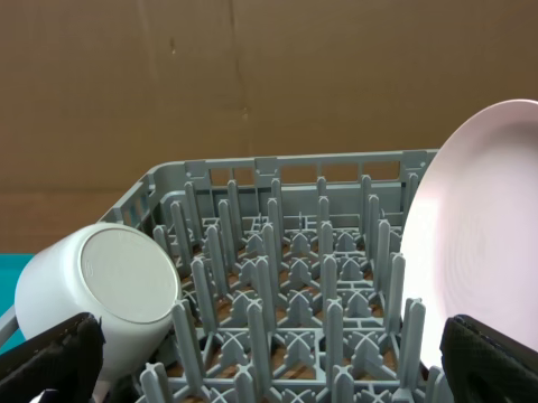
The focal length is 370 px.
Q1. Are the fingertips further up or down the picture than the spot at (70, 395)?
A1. Up

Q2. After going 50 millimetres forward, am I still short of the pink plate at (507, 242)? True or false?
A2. True

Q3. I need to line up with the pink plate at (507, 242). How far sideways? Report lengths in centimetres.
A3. 15.5 centimetres to the right

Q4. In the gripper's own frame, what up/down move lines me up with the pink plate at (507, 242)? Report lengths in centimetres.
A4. 5.4 centimetres down

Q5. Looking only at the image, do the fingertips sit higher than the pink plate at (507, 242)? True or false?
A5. False

